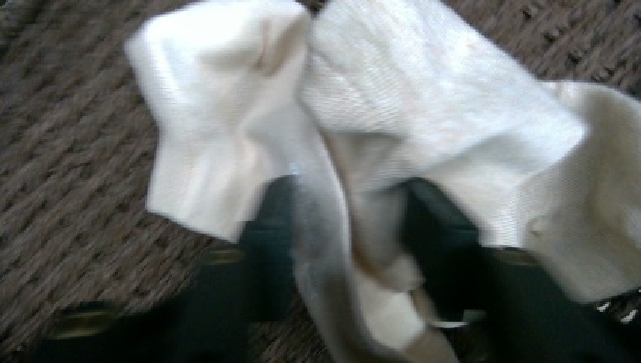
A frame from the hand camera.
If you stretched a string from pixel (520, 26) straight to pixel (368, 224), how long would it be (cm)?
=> 9.9 centimeters
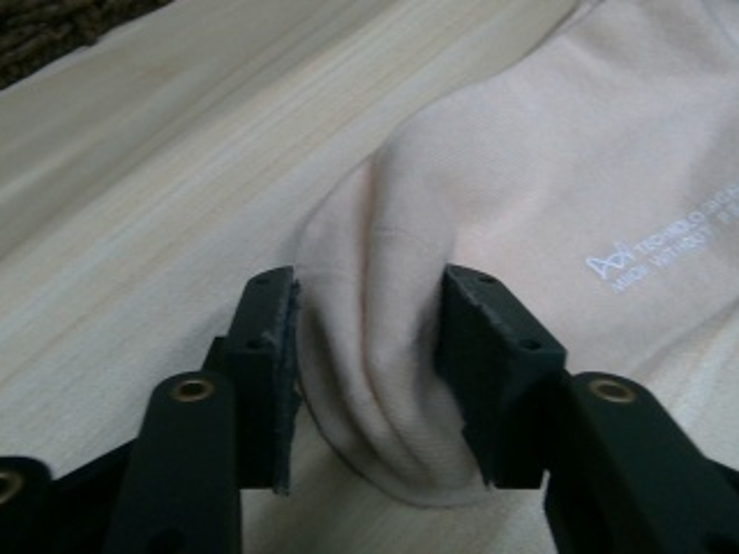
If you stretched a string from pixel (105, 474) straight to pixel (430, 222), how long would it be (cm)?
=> 7.3 centimeters
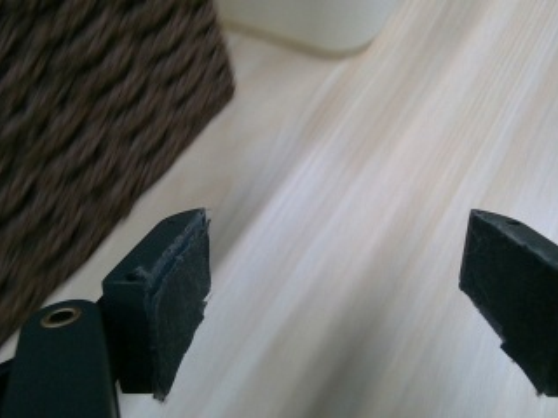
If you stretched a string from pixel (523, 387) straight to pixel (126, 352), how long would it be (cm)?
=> 12.8 centimeters
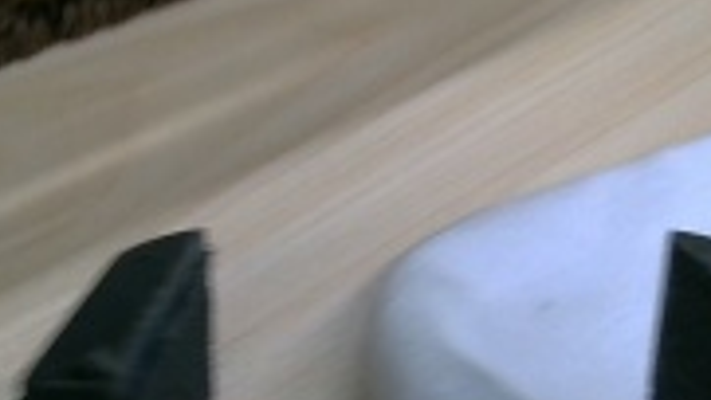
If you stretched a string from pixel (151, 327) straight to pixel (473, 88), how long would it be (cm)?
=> 12.4 centimeters
